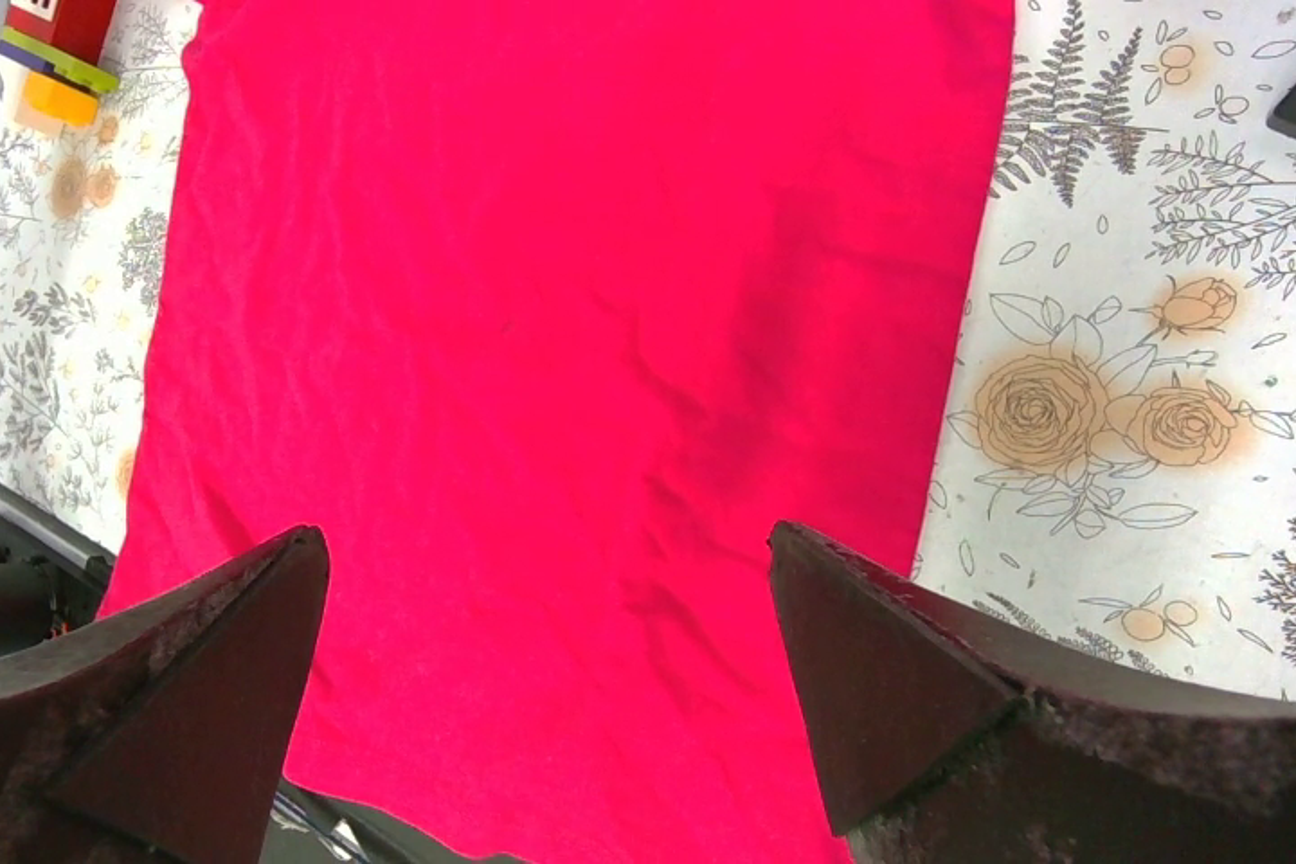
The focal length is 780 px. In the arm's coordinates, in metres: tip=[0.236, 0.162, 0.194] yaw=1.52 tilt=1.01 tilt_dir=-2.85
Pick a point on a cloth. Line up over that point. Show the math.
Cloth: at (573, 238)
Spot straight below the gripper: (773, 505)
Error right in the image ≈ -0.086 m
Error up in the image ≈ 0.122 m
Image right, in the arm's axes = (cos(yaw), sin(yaw)) = (cos(1.52), sin(1.52)) = (0.051, 0.999)
Image up, in the arm's axes = (-sin(yaw), cos(yaw)) = (-0.999, 0.051)
Move = error right · image right + error up · image up = -0.086 · (0.051, 0.999) + 0.122 · (-0.999, 0.051) = (-0.126, -0.080) m
Target = tip + move = (0.236, 0.162) + (-0.126, -0.080) = (0.110, 0.082) m
Distance to move = √((-0.126)² + (-0.080)²) = 0.149 m
Lined up before the move (within 0.02 m)? 0.149 ≥ 0.02, so no
